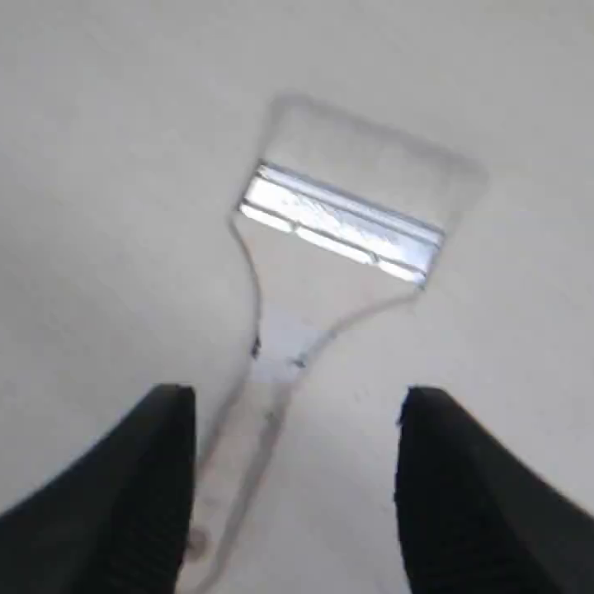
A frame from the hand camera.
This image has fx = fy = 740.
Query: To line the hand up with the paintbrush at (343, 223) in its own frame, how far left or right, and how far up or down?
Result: 2.5 cm right; 3.4 cm down.
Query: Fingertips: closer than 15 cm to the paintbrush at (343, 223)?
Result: No.
